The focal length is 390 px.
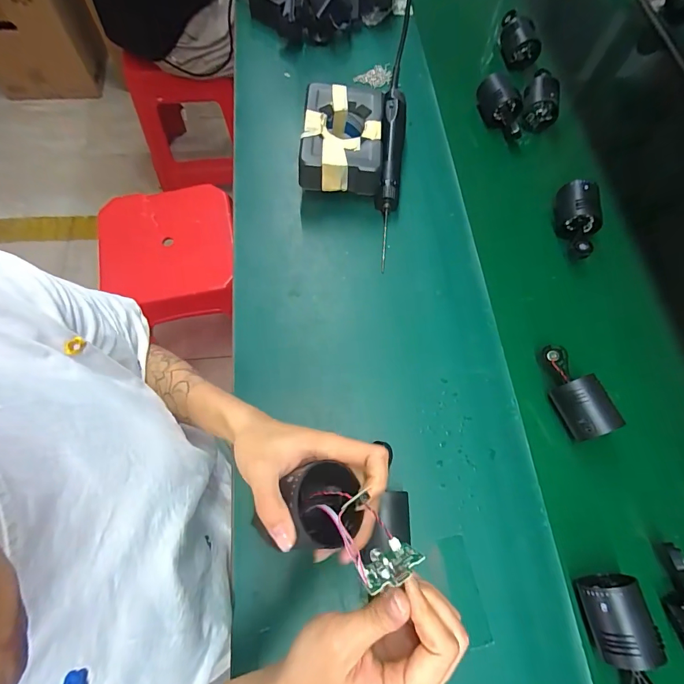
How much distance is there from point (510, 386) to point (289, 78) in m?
0.643

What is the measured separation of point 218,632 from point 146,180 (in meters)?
1.791

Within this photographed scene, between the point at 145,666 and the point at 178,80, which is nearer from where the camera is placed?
the point at 145,666

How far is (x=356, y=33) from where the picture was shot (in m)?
0.748

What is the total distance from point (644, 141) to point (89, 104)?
210.7 centimetres

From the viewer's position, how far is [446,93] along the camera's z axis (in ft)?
4.146

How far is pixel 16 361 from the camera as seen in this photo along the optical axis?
220 mm

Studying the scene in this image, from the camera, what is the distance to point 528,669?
0.379 m

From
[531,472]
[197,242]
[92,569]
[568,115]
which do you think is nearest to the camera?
[92,569]

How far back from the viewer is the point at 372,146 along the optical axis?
52.2cm

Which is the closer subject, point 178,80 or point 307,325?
point 307,325

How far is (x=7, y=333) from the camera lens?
0.223m

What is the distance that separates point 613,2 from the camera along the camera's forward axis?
100.5 cm

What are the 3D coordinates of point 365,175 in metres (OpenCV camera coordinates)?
(0.032, -0.225, 0.521)

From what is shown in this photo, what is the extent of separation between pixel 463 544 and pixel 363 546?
0.223 meters

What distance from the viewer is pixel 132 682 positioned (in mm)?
216

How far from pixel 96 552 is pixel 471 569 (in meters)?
0.359

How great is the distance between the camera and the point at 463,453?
45.2 cm

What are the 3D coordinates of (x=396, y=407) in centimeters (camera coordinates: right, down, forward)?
(6.6, 8.0, 47.4)

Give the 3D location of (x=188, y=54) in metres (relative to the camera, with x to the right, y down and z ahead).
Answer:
(-0.394, -0.736, 0.990)

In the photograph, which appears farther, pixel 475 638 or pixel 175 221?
pixel 175 221

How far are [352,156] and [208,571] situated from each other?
0.505 metres

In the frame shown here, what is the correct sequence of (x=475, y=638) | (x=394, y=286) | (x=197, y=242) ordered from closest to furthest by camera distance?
(x=475, y=638), (x=394, y=286), (x=197, y=242)
